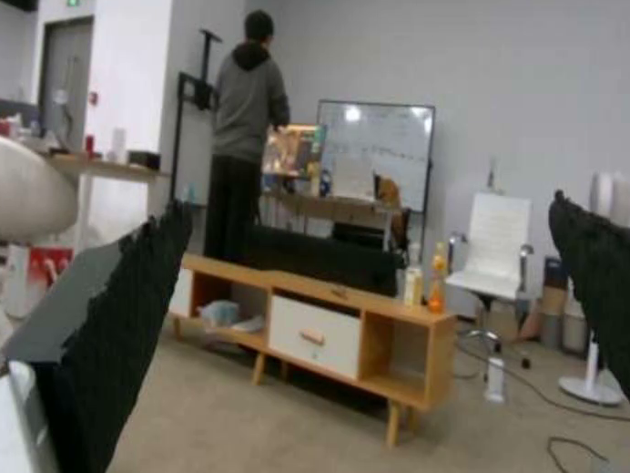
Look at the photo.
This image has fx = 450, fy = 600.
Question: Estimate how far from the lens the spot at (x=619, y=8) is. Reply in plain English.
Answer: Seen from the camera, the spot at (x=619, y=8) lies at a depth of 374.8 cm.

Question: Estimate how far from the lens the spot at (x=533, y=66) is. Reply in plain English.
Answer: Seen from the camera, the spot at (x=533, y=66) lies at a depth of 412.2 cm.

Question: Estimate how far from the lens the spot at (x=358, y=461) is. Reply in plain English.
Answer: Seen from the camera, the spot at (x=358, y=461) lies at a depth of 155.6 cm.

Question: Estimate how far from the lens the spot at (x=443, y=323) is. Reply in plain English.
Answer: Seen from the camera, the spot at (x=443, y=323) lies at a depth of 166.6 cm.

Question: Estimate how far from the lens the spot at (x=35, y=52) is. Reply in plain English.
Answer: Seen from the camera, the spot at (x=35, y=52) lies at a depth of 667.2 cm.

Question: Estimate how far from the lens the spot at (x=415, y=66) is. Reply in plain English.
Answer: Seen from the camera, the spot at (x=415, y=66) lies at a depth of 476.9 cm.

